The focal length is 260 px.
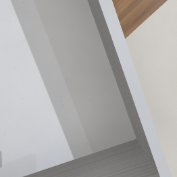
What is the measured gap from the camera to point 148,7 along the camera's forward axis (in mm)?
210

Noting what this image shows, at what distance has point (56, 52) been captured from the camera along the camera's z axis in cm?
21.0

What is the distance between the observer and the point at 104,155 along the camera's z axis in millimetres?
215

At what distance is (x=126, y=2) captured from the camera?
8.20 inches

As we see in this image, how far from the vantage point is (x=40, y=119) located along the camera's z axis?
219 mm

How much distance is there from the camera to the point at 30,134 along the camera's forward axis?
22.1cm

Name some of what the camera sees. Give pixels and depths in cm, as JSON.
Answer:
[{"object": "bin", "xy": [12, 91], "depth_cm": 21.4}]
